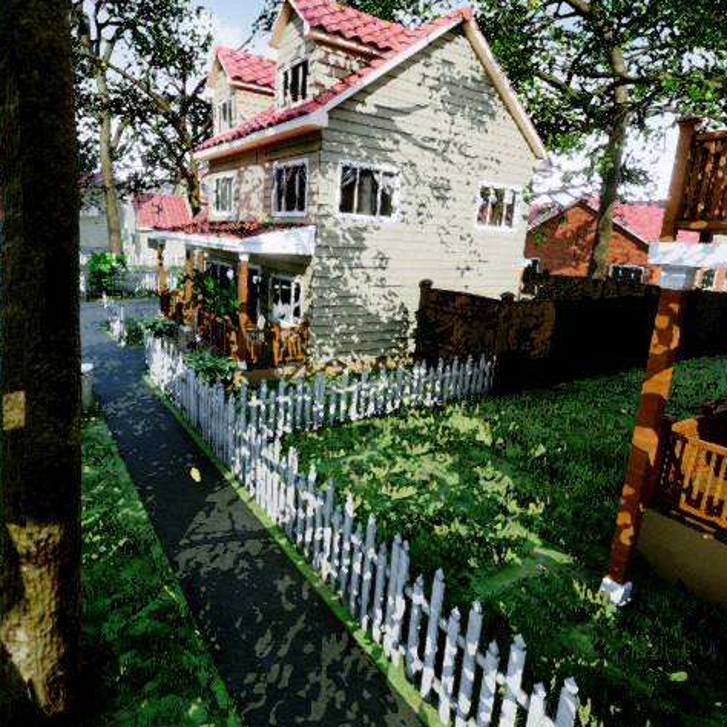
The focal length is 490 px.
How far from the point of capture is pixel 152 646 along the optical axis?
15.0ft

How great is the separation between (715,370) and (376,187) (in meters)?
12.7

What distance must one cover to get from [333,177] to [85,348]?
8.98 metres

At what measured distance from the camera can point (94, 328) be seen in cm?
1672

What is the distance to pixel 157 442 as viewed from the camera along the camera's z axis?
8534mm

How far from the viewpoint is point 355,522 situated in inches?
264

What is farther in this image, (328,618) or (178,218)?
(178,218)

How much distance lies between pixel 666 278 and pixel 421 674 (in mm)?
4189

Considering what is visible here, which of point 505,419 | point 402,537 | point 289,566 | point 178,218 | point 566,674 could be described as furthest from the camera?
point 178,218

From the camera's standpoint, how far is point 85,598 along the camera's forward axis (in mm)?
5020

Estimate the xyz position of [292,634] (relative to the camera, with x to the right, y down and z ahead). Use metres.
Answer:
(-0.71, 2.58, 4.86)

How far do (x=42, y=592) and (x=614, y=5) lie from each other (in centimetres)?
2388

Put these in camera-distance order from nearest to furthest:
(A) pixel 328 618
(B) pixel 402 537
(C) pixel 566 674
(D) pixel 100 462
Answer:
(C) pixel 566 674, (A) pixel 328 618, (B) pixel 402 537, (D) pixel 100 462

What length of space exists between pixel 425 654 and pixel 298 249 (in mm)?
9217

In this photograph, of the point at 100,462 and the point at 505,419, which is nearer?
the point at 100,462

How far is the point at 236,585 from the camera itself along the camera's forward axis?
5399 millimetres

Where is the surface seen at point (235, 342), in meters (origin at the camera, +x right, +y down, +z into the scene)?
(-3.19, -0.55, 11.86)

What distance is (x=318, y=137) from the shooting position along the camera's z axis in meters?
11.3

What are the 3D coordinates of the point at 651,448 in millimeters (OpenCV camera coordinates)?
(2827, 818, 5174)

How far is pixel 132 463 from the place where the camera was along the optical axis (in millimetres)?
7721

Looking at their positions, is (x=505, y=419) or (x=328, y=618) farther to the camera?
(x=505, y=419)

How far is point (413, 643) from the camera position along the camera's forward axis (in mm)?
4405

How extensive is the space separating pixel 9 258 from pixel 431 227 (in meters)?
12.1
